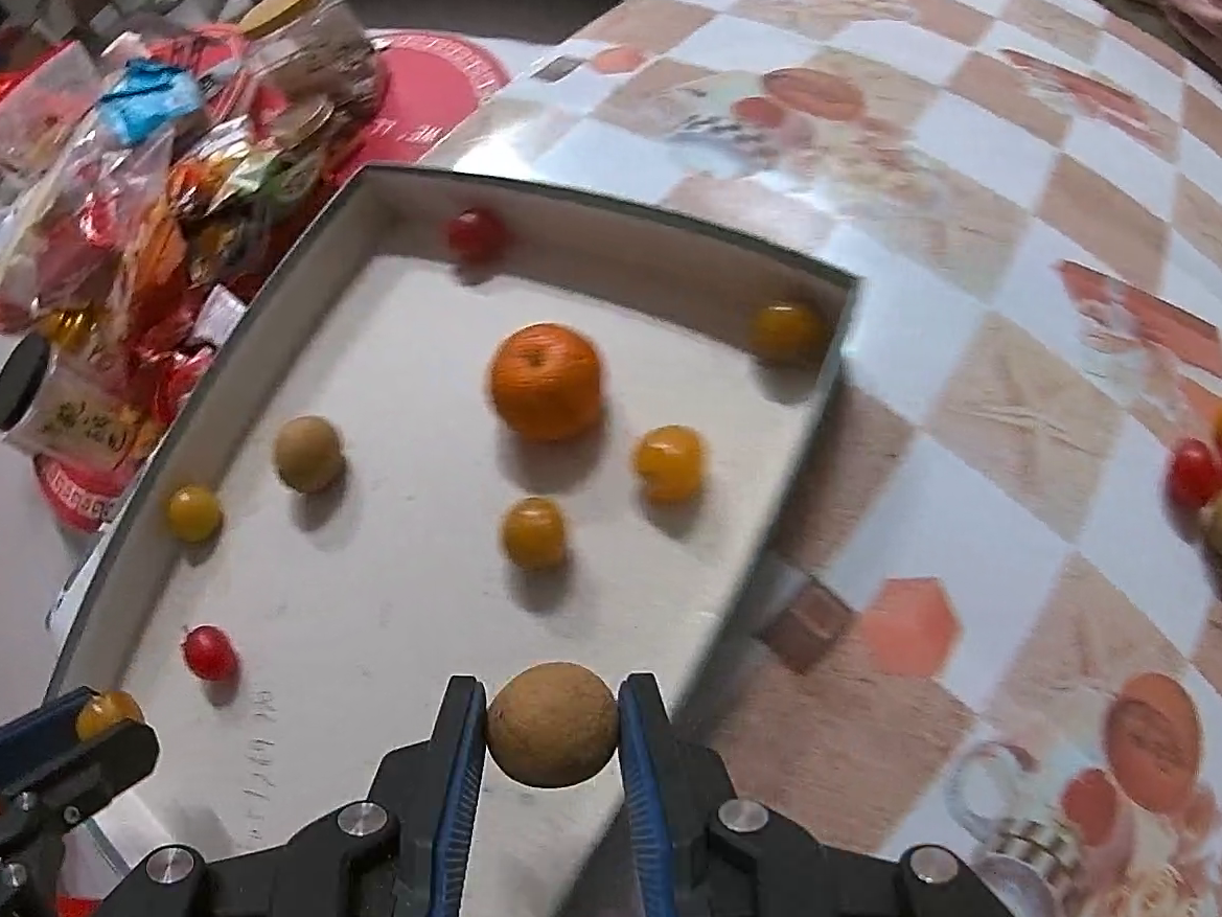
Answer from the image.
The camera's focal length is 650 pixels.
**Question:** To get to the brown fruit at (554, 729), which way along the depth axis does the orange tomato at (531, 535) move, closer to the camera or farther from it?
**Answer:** Closer.

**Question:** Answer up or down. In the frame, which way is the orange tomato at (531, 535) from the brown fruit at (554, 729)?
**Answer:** Up.

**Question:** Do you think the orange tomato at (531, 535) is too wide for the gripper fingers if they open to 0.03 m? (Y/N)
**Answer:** N.

